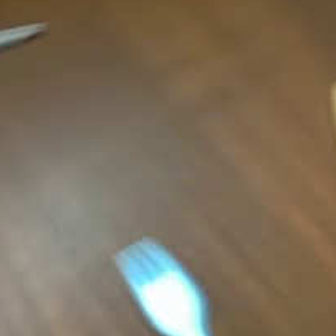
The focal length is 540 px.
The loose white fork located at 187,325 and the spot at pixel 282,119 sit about 13.5 cm from each other.
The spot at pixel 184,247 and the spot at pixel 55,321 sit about 7.4 cm from each other.
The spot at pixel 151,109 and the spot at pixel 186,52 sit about 4.9 cm from each other.
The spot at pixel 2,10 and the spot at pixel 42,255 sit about 15.9 cm from each other.
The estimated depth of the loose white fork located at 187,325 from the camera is 26.2 cm.
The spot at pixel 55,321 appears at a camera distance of 25.5 cm.
